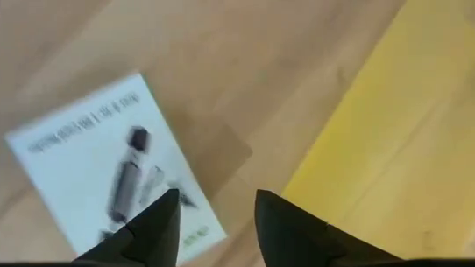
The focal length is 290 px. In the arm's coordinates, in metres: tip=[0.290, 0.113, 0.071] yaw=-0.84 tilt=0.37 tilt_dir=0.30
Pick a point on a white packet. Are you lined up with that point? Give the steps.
White packet: at (114, 183)
Where the gripper would land: (194, 182)
Gap right in the image: about -0.047 m
Gap up in the image: about 0.001 m
Image right, in the arm's axes = (cos(yaw), sin(yaw)) = (cos(-0.84), sin(-0.84)) = (0.667, -0.745)
Image up, in the arm's axes = (-sin(yaw), cos(yaw)) = (0.745, 0.667)
Move = gap right * image right + gap up * image up = -0.047 * (0.667, -0.745) + 0.001 * (0.745, 0.667) = (-0.031, 0.036) m
New position = tip + move = (0.290, 0.113) + (-0.031, 0.036) = (0.259, 0.149) m
Length of the move = sqrt((-0.031)^2 + 0.036^2) = 0.048 m
Lined up (within 0.02 m)? 0.048 >= 0.02, so no
